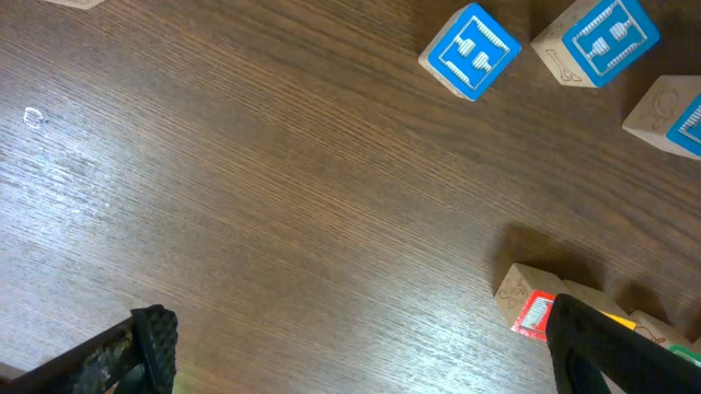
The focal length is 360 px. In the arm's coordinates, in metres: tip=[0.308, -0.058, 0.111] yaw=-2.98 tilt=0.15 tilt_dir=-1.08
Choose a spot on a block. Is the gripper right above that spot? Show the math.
Block: at (468, 55)
Spot straight below the gripper: (359, 191)
Error right in the picture: about 0.046 m
Error up in the picture: about 0.073 m
Picture right, in the arm's axes = (cos(yaw), sin(yaw)) = (cos(-2.98), sin(-2.98)) = (-0.987, -0.161)
Picture up, in the arm's axes = (-sin(yaw), cos(yaw)) = (0.161, -0.987)
Move = error right * picture right + error up * picture up = 0.046 * (-0.987, -0.161) + 0.073 * (0.161, -0.987) = (-0.034, -0.079) m
Target = tip + move = (0.308, -0.058) + (-0.034, -0.079) = (0.274, -0.137) m
Length of the move = sqrt((-0.034)^2 + (-0.079)^2) = 0.086 m
Lined up (within 0.02 m)? 0.086 >= 0.02, so no
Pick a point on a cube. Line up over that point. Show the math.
Cube: at (531, 286)
Spot straight below the gripper: (359, 191)
Error right in the picture: about 0.096 m
Error up in the picture: about -0.043 m
Picture right, in the arm's axes = (cos(yaw), sin(yaw)) = (cos(-2.98), sin(-2.98)) = (-0.987, -0.161)
Picture up, in the arm's axes = (-sin(yaw), cos(yaw)) = (0.161, -0.987)
Move = error right * picture right + error up * picture up = 0.096 * (-0.987, -0.161) + (-0.043) * (0.161, -0.987) = (-0.102, 0.027) m
Target = tip + move = (0.308, -0.058) + (-0.102, 0.027) = (0.206, -0.031) m
Length of the move = sqrt((-0.102)^2 + 0.027^2) = 0.106 m
Lined up before the move (within 0.02 m)? 0.106 >= 0.02, so no
